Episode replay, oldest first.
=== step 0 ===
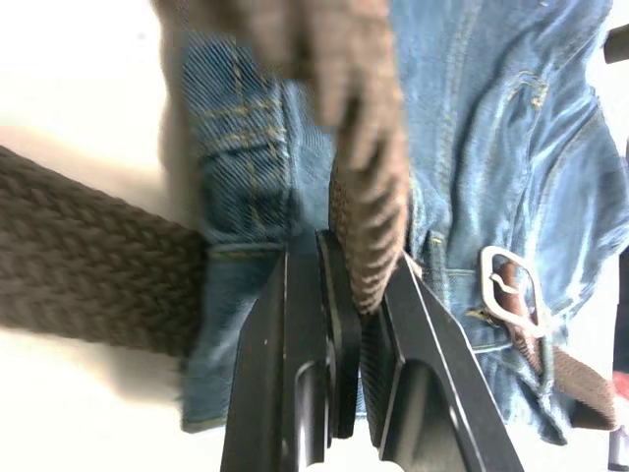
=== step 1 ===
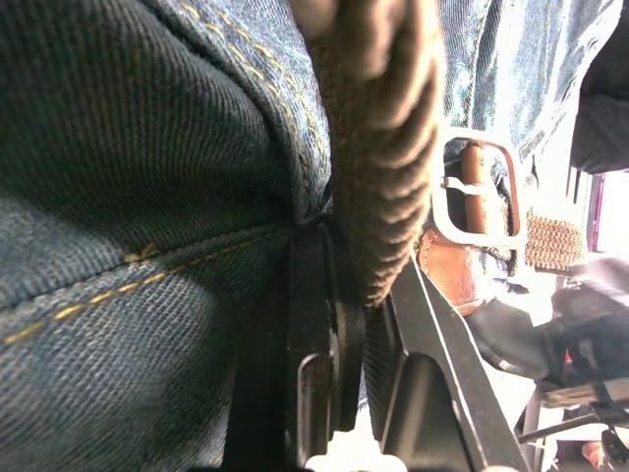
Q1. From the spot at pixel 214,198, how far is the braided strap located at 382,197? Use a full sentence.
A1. The distance from the spot at pixel 214,198 to the braided strap located at 382,197 is 1.4 inches.

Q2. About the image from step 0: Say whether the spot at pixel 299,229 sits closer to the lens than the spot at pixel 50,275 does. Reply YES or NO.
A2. NO.

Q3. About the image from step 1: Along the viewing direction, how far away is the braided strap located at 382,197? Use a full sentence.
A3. From the lens, the braided strap located at 382,197 is about 2.2 inches away.

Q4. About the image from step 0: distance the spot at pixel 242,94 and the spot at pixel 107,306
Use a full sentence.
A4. Measured point to point, the spot at pixel 242,94 and the spot at pixel 107,306 are 2.3 inches apart.

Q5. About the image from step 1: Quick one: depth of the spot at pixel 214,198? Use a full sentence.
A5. The z-distance from the camera to the spot at pixel 214,198 is 3.0 inches.

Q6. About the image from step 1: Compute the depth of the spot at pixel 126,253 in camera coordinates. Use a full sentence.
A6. From the lens, the spot at pixel 126,253 is about 2.6 inches away.

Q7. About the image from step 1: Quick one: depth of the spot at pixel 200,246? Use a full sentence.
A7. Looking through the camera, the spot at pixel 200,246 is about 2.9 inches away.

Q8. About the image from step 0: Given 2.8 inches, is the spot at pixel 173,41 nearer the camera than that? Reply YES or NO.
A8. NO.

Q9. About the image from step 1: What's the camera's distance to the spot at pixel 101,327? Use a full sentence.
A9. The z-distance from the camera to the spot at pixel 101,327 is 2.4 inches.

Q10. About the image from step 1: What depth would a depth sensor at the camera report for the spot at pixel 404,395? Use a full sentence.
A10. Relative to the camera, the spot at pixel 404,395 sits at a depth of 2.4 inches.

